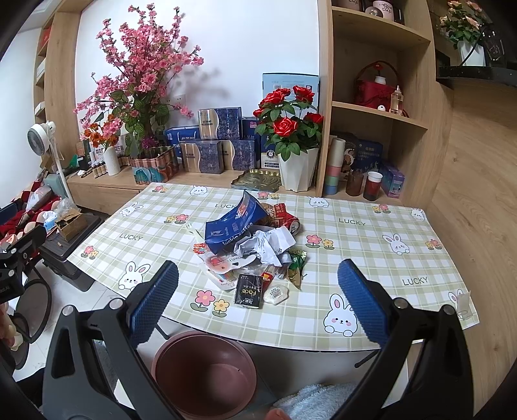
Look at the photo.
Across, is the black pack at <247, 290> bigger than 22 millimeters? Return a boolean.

true

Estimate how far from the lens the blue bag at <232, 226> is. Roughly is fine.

45 centimeters

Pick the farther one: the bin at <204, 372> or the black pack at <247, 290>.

the bin

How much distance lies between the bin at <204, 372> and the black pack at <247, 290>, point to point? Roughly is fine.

45 centimeters

